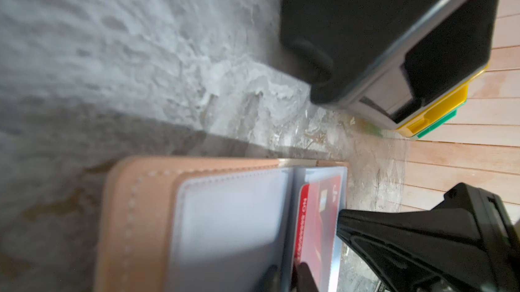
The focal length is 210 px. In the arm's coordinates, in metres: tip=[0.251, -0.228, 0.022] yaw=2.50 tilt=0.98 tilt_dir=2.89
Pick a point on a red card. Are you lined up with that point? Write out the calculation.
Red card: pixel (318, 216)
Spot straight below the gripper: (285, 276)
Error right in the picture: about 0.031 m
Error up in the picture: about 0.017 m
Picture right, in the arm's axes = (cos(yaw), sin(yaw)) = (cos(2.50), sin(2.50)) = (-0.801, 0.598)
Picture up, in the arm's axes = (-sin(yaw), cos(yaw)) = (-0.598, -0.801)
Move = error right * picture right + error up * picture up = 0.031 * (-0.801, 0.598) + 0.017 * (-0.598, -0.801) = (-0.035, 0.005) m
Target = tip + move = (0.251, -0.228) + (-0.035, 0.005) = (0.216, -0.223) m
Distance to move = sqrt((-0.035)^2 + 0.005^2) = 0.035 m
Lined up (within 0.02 m)? 0.035 >= 0.02, so no
